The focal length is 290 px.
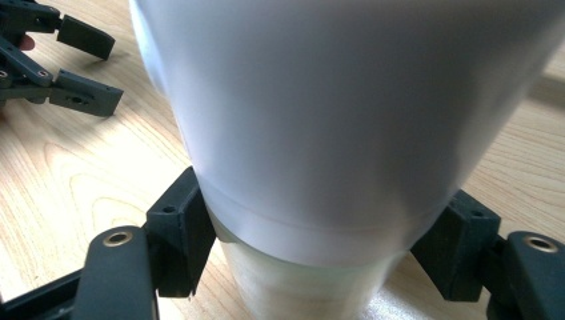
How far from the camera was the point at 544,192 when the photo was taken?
0.137 m

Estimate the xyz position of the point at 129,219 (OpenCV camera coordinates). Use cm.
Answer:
(-7.3, 2.9, 13.8)

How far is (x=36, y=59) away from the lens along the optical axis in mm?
246

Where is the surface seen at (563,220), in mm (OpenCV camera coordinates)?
(124, 27, 127)

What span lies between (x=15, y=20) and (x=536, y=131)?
0.335 m

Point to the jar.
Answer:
[333, 106]

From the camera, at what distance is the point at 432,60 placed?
34 mm

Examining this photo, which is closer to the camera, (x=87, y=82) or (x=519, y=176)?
(x=519, y=176)

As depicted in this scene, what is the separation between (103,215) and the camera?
0.140 m

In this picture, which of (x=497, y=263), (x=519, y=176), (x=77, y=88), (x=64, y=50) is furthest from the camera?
(x=64, y=50)

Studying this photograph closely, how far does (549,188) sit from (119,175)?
21.8cm

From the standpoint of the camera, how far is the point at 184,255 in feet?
0.230

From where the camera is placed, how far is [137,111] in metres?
0.193

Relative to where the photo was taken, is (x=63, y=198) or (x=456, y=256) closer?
(x=456, y=256)

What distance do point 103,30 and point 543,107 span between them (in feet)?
1.202

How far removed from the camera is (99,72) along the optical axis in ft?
0.751

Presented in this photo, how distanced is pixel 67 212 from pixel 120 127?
0.205ft

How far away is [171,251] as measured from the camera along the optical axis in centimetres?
7.0
